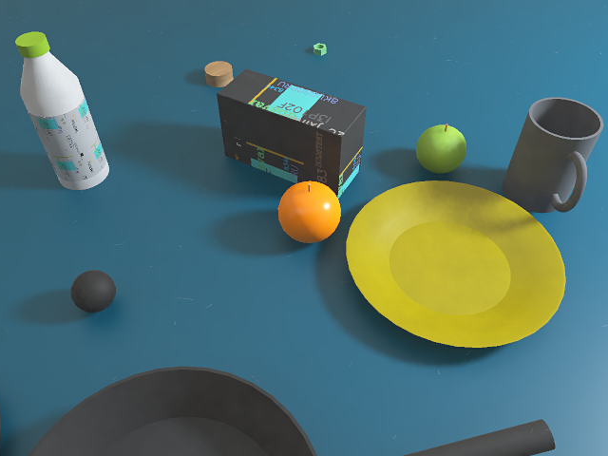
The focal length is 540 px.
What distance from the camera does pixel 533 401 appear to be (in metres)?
0.491

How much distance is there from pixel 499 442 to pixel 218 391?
0.224 metres

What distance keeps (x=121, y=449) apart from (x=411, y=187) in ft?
1.349

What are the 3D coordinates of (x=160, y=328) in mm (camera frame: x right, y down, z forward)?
(-144, 100, 540)

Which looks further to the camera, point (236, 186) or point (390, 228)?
point (236, 186)

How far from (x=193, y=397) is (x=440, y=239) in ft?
1.038

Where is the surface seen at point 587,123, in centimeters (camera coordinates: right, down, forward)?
(31.3, -11.6, 61.0)

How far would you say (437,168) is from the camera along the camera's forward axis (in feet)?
2.190

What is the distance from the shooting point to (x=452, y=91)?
814 millimetres

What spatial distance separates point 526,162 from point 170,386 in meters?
0.444

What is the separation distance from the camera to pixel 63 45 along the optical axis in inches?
35.84

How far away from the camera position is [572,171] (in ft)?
1.971

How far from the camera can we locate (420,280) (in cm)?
57.5

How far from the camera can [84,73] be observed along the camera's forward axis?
851 millimetres

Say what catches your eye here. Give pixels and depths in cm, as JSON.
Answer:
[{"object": "bottle", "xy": [60, 115], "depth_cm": 59.4}, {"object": "cylinder", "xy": [218, 73], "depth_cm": 81.2}, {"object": "box", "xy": [292, 130], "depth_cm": 62.2}, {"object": "ball", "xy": [93, 291], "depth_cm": 52.4}]

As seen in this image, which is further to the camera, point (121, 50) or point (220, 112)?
point (121, 50)

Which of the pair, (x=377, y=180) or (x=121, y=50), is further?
(x=121, y=50)

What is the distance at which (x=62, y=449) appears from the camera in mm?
431
